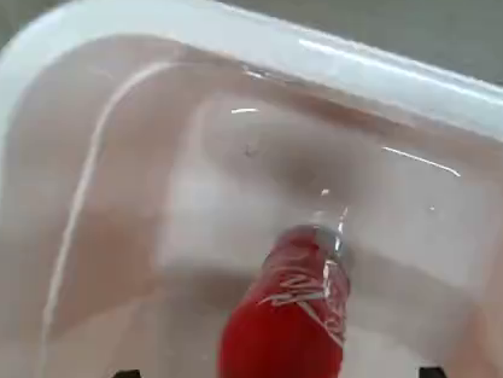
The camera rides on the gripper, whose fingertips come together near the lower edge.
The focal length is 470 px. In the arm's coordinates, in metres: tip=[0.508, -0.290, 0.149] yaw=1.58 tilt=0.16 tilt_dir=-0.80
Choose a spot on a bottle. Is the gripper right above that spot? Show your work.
Bottle: pixel (280, 355)
Spot straight below the gripper: (289, 354)
Gap right in the picture ≈ -0.004 m
Gap up in the picture ≈ -0.001 m
Picture right, in the arm's axes = (cos(yaw), sin(yaw)) = (cos(1.58), sin(1.58)) = (-0.009, 1.000)
Picture up, in the arm's axes = (-sin(yaw), cos(yaw)) = (-1.000, -0.009)
Move = gap right * picture right + gap up * picture up = -0.004 * (-0.009, 1.000) + (-0.001) * (-1.000, -0.009) = (0.001, -0.004) m
New position = tip + move = (0.508, -0.290) + (0.001, -0.004) = (0.509, -0.294) m
Distance to move = sqrt(0.001^2 + (-0.004)^2) = 0.004 m
Lined up (within 0.02 m)? 0.004 < 0.02, so yes
